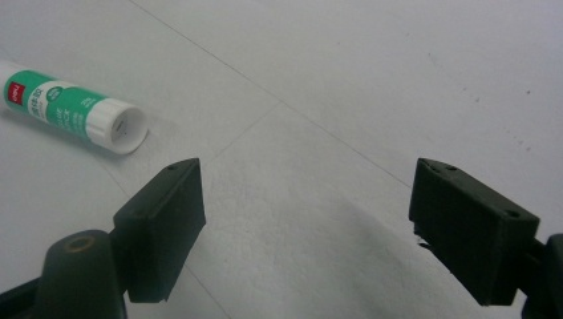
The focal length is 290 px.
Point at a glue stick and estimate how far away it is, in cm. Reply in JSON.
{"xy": [92, 116], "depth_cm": 13.5}
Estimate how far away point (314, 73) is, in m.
0.179
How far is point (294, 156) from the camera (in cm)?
15.0
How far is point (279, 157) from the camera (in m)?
0.150
